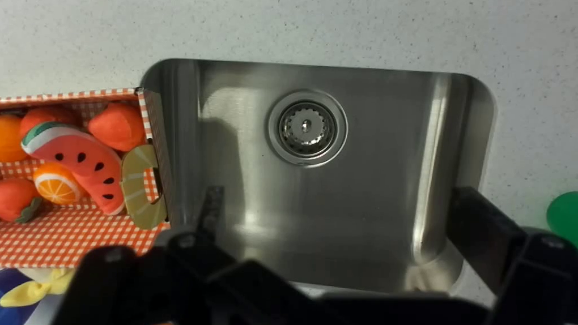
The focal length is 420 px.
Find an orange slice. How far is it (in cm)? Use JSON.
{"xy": [60, 189], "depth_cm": 46.7}
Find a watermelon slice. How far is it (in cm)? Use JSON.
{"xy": [55, 142], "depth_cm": 40.4}
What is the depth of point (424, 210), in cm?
59.4
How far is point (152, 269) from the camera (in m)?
0.11
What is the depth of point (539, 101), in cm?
41.3
